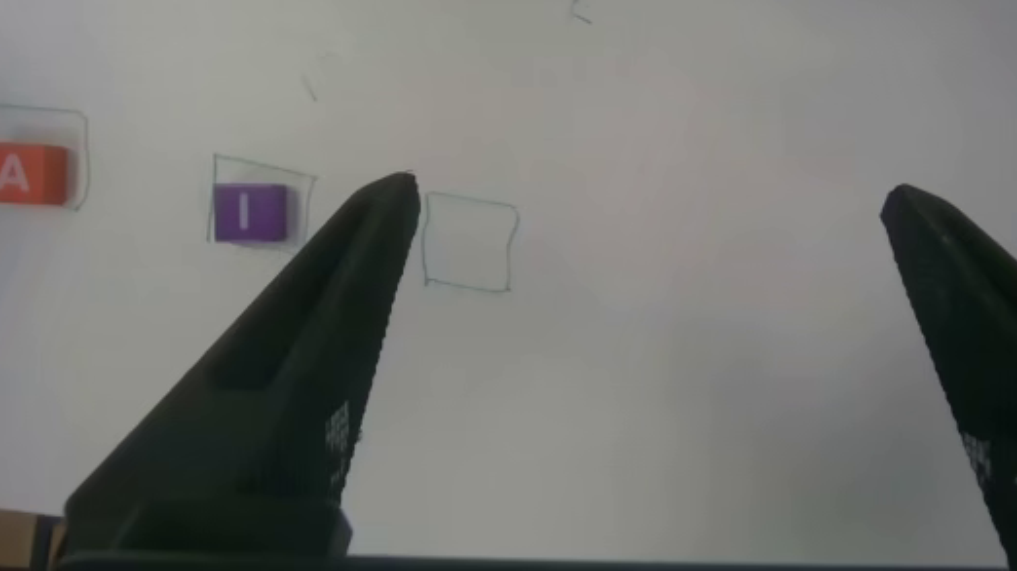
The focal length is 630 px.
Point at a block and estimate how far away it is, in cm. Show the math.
Pixel: (248, 203)
Edge pixels: (215, 212), (285, 212)
Size in the image = 285 - 215 = 70 px
Physical size ≈ 3.4 cm
Distance from the camera = focal length × physical size / size in the image = 630 × 3.4 / 70 = 30.6 cm
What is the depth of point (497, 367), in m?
0.346
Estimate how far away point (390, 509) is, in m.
0.345
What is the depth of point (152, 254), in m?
0.329
